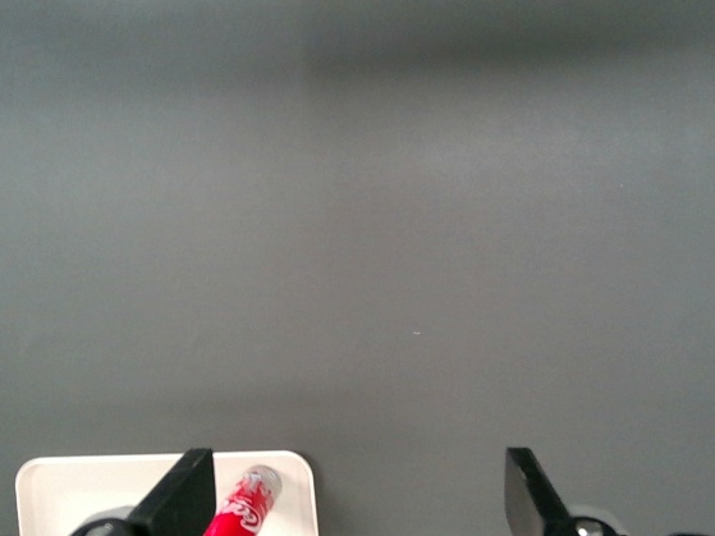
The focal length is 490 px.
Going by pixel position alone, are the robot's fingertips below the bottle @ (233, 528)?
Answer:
no
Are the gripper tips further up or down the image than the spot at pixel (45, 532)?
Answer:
up
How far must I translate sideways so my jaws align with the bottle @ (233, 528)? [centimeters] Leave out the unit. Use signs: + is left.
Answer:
+13.3
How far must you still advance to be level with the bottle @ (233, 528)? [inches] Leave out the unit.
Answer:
10.8
